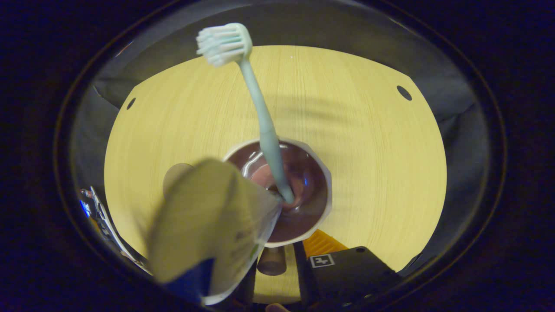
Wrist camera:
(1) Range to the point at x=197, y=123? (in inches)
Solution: approximately 7.8 in
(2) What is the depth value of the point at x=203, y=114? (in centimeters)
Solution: approximately 20.2 cm
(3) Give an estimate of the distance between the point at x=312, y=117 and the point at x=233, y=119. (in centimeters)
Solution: approximately 11.9 cm
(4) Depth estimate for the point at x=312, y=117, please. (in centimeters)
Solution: approximately 19.8 cm
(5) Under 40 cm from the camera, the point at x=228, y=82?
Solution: yes
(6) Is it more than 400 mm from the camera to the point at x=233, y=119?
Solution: no
